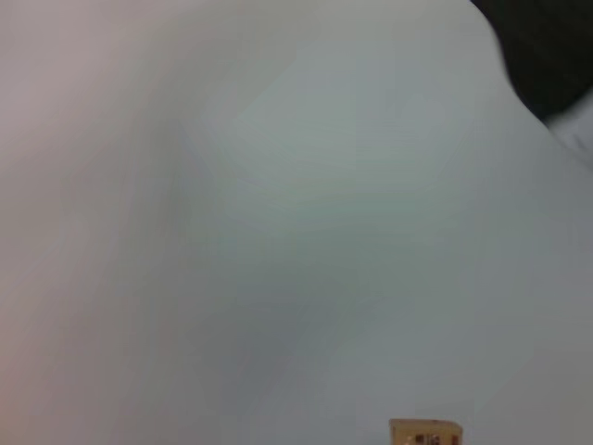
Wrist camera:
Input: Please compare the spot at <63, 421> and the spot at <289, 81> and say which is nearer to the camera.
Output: the spot at <63, 421>
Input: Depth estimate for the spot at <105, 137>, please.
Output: 301 millimetres
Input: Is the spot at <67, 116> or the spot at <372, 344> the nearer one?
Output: the spot at <372, 344>
